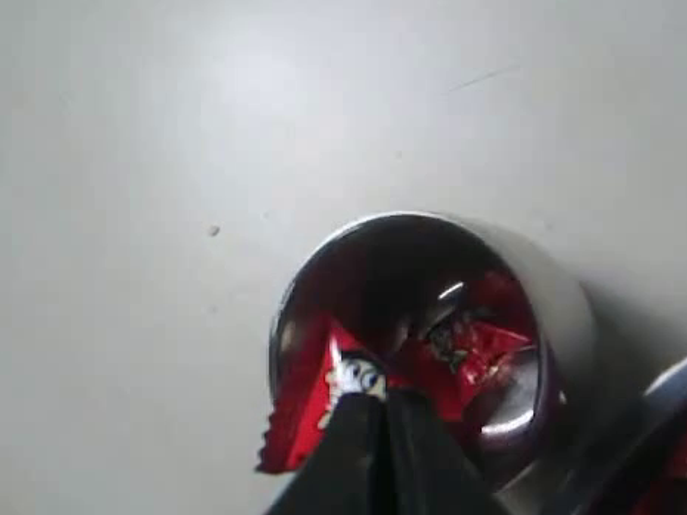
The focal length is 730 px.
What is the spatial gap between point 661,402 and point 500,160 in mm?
94

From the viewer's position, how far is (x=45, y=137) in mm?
330

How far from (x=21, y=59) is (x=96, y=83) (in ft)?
0.17

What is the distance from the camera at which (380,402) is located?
11.2 centimetres

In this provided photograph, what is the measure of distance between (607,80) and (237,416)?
0.558ft

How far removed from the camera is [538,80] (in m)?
0.23

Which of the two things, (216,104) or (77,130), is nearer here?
(216,104)

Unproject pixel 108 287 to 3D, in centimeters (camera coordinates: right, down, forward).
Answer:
(-9.5, 1.2, 30.2)

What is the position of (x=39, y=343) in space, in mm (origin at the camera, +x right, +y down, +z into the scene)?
(-127, 36, 317)

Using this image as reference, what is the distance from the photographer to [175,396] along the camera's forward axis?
28.0 cm

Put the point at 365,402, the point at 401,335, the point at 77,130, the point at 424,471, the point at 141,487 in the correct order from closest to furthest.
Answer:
the point at 424,471
the point at 365,402
the point at 401,335
the point at 141,487
the point at 77,130

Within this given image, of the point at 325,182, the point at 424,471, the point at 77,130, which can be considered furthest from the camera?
the point at 77,130

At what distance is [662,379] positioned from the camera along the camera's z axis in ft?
0.55

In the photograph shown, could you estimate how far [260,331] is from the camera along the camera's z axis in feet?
0.87

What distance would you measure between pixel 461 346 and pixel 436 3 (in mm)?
122

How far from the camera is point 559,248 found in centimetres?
22.0

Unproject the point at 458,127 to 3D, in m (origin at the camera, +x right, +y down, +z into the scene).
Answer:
(0.038, -0.043, 0.240)

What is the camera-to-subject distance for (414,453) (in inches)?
3.66

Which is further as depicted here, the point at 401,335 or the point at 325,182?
the point at 325,182

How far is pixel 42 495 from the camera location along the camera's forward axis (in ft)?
1.00
